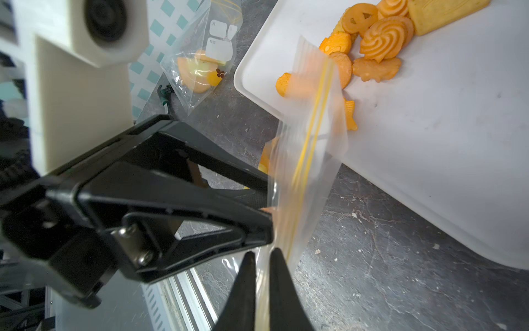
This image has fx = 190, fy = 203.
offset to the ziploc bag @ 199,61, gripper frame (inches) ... left 4.1, then up 3.4, then forward 11.0
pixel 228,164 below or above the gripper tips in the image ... above
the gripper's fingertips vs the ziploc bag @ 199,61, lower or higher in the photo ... lower
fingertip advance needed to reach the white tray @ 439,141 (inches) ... 3.8
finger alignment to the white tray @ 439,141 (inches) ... right 6.5, then up 1.0
